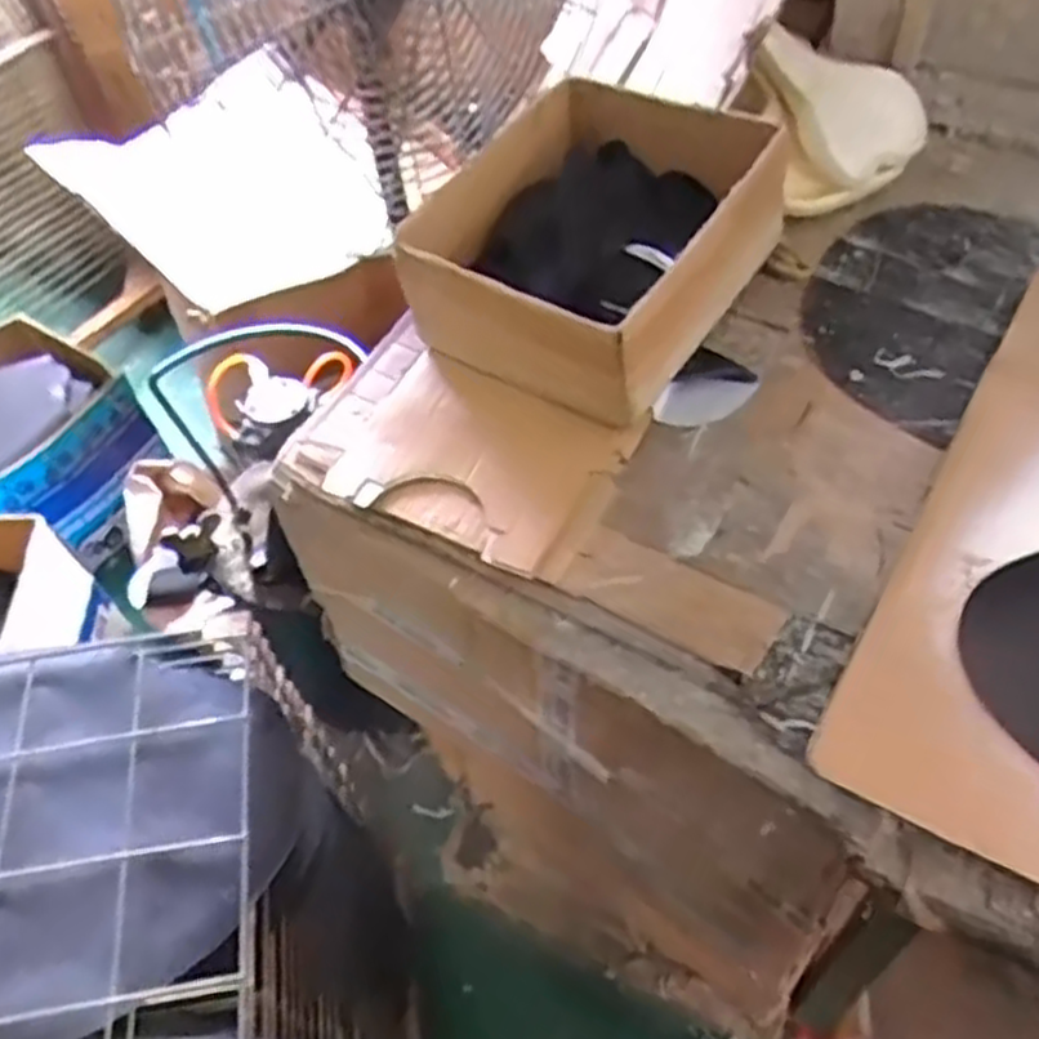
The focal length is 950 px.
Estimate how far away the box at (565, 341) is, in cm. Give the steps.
Edge pixels: (694, 105), (484, 374)
Real size: about 35.0 cm
Size in the image = sqrt((694 - 484)^2 + (374 - 105)^2) = 341 px
Distance = focal length * real size / size in the image = 950 * 35.0 / 341 = 97.5 cm
